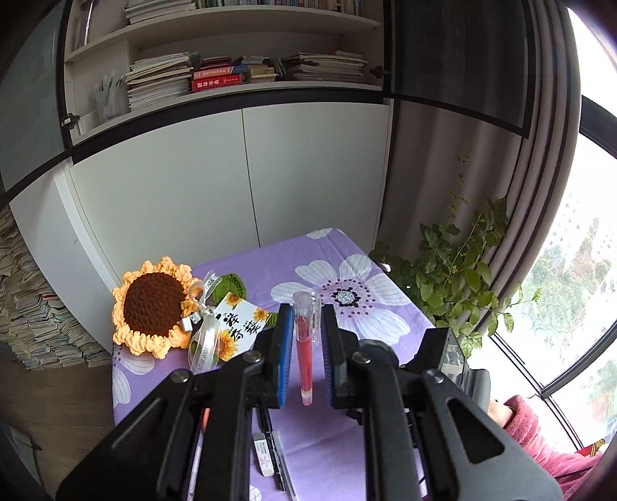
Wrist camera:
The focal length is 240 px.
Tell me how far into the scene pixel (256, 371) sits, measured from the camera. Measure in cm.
~7.5 cm

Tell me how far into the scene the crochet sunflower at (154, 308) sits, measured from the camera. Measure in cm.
~32.0 cm

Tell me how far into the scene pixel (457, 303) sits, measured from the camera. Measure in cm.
~63.1 cm

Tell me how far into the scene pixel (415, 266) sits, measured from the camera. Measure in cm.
~63.2 cm

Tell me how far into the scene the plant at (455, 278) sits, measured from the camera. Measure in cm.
~63.0 cm

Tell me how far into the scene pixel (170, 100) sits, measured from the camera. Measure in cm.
~42.6 cm

